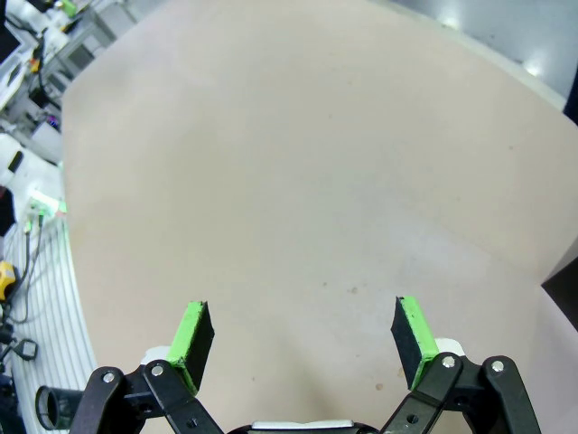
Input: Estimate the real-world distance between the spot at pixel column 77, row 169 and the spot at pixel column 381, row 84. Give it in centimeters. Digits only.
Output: 51.4
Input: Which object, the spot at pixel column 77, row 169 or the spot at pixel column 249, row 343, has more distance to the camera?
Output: spot at pixel column 77, row 169
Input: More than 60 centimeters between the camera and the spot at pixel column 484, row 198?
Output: no
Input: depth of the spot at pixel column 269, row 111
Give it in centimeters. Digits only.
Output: 39.0
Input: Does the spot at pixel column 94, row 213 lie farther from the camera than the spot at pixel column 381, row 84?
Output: yes
